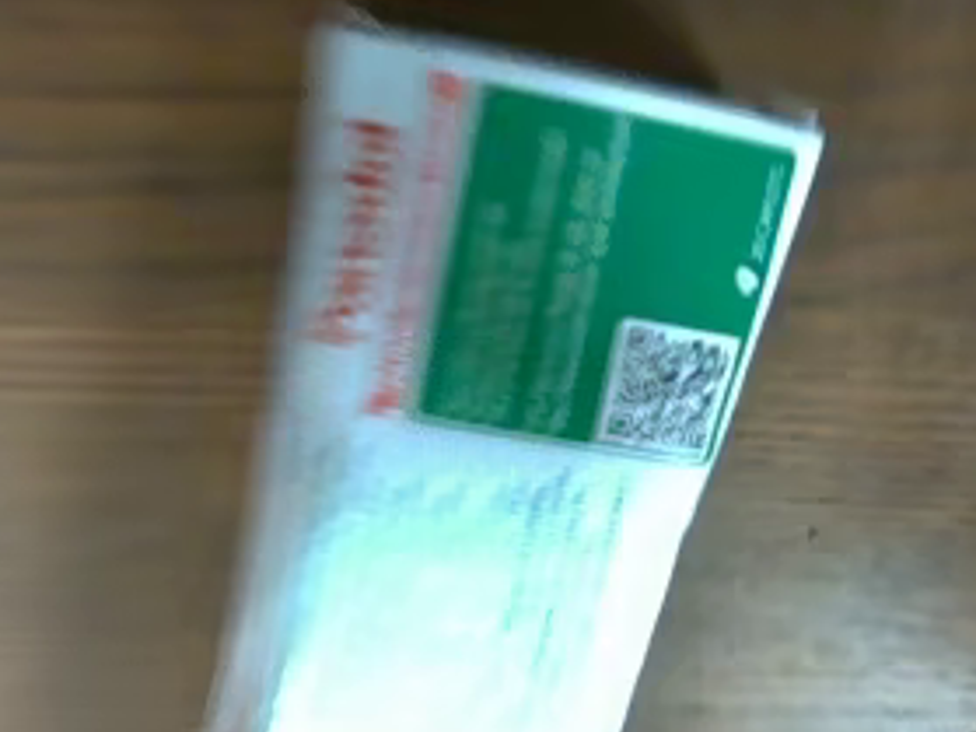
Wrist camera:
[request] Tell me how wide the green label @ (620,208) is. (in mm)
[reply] The green label @ (620,208) is roughly 33 mm across.
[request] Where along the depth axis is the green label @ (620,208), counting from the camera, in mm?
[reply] The photo places the green label @ (620,208) at a depth of 115 mm.
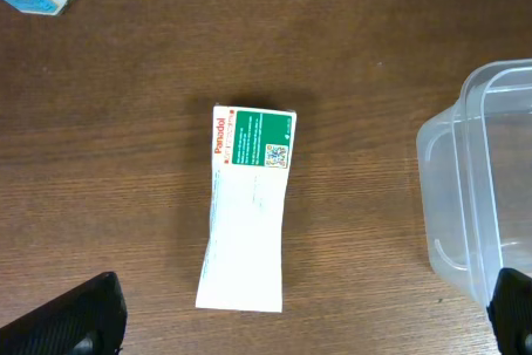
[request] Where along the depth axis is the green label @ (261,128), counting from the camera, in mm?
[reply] The photo places the green label @ (261,128) at a depth of 233 mm.
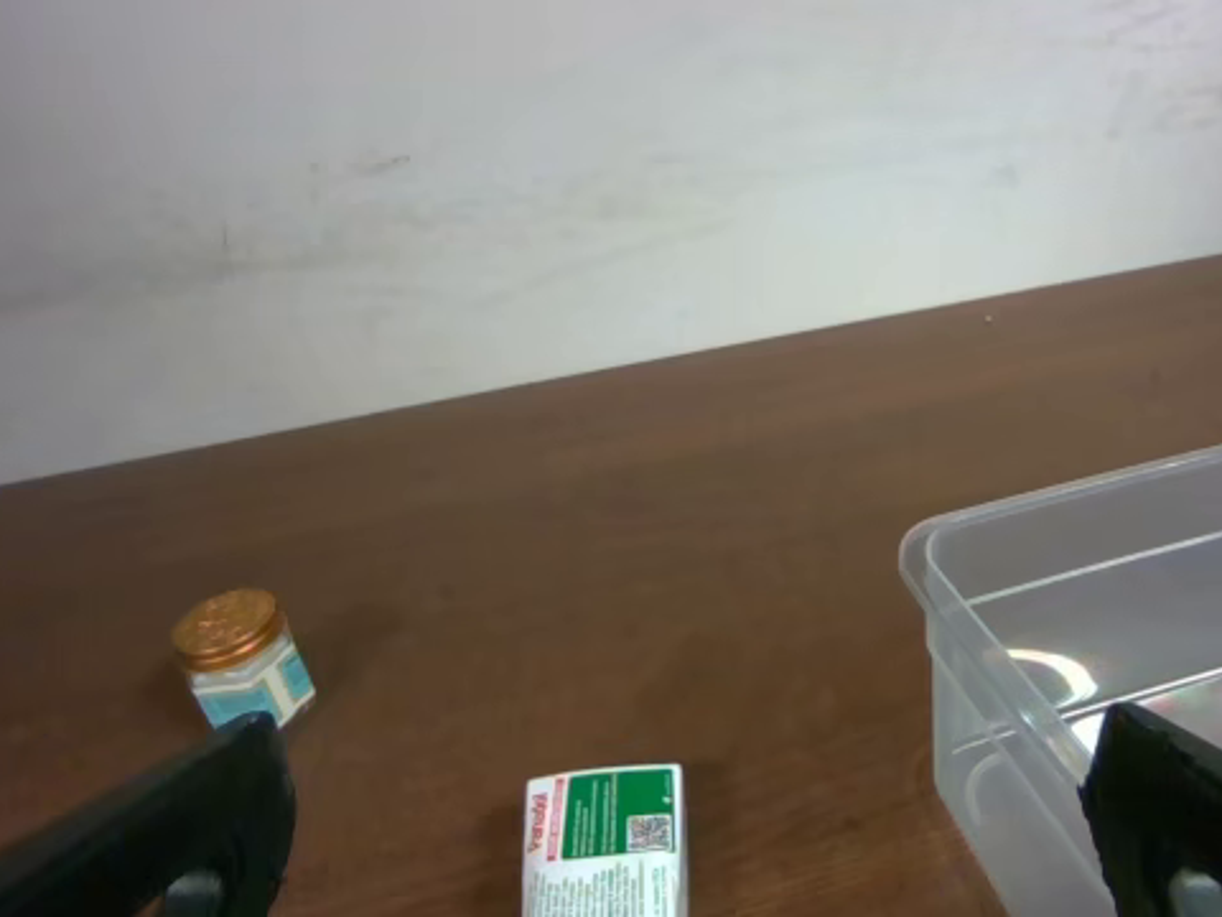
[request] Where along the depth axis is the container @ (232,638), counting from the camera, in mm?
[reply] The photo places the container @ (232,638) at a depth of 316 mm.
